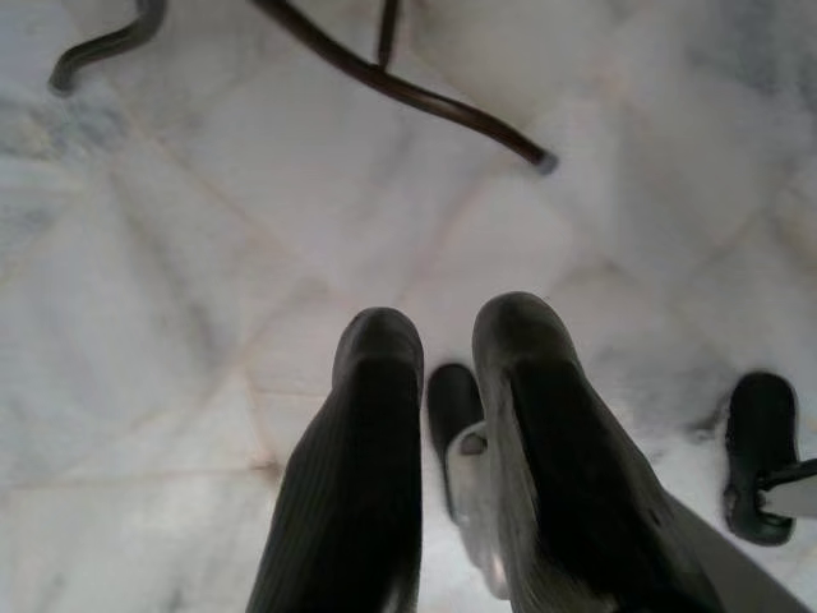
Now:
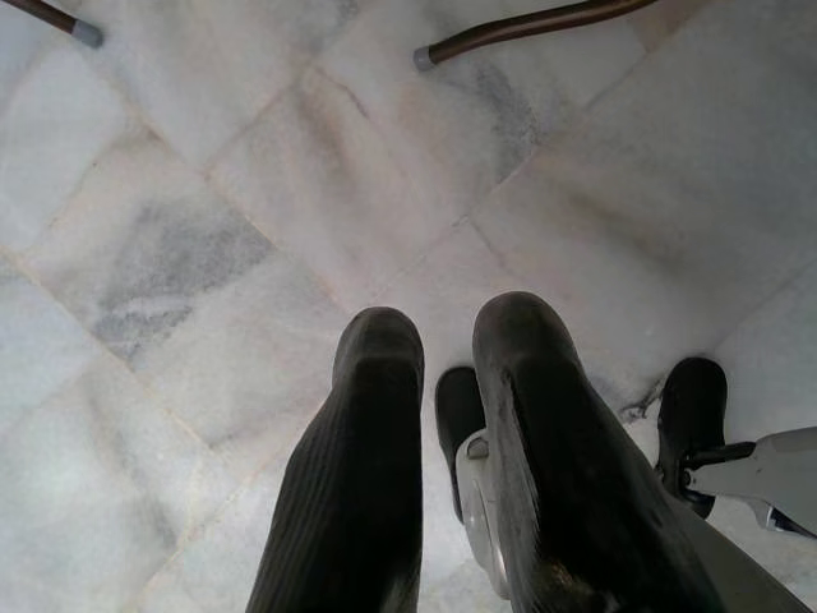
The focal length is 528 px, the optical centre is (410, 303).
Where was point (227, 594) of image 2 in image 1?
out of view
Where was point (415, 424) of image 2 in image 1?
on the gripper
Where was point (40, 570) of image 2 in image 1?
out of view
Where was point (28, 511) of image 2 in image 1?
out of view
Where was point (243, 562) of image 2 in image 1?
out of view
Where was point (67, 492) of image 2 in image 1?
out of view
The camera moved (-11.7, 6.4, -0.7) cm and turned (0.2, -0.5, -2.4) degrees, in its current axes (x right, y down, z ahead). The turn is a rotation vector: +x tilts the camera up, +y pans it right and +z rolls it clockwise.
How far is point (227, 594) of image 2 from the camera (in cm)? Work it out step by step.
Match in image 1: out of view, so can't triangulate
Estimated depth ≈ 65.7 cm
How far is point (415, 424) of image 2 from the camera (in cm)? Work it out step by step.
Match in image 1: it moves with the camera, so can't triangulate
Estimated depth ≈ 7.2 cm
